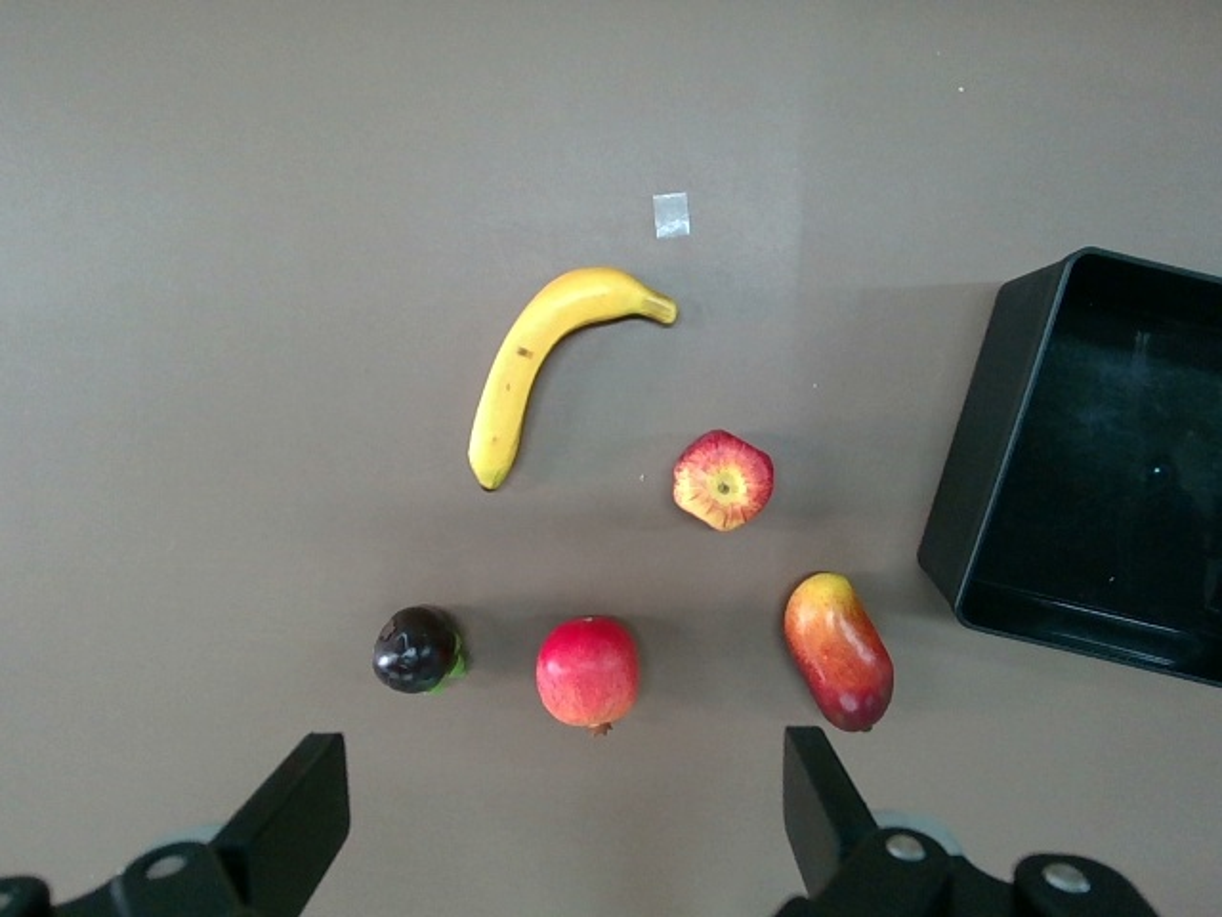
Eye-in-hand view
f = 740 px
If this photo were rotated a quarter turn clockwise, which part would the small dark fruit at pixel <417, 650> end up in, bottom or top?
Top.
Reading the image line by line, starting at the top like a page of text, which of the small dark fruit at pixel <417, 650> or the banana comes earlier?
The banana.
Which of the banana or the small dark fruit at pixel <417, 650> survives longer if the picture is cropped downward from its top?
The small dark fruit.
